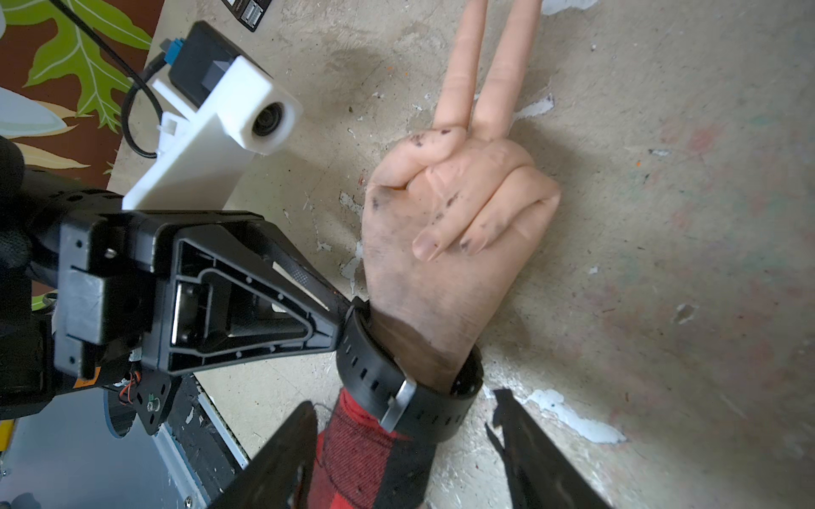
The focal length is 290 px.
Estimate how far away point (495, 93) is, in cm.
13.3
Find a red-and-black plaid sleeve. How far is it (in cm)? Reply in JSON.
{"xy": [372, 467], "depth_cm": 12.0}
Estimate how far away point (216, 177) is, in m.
0.151
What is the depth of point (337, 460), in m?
0.127
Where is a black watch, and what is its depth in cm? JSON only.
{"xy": [417, 412], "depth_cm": 11.2}
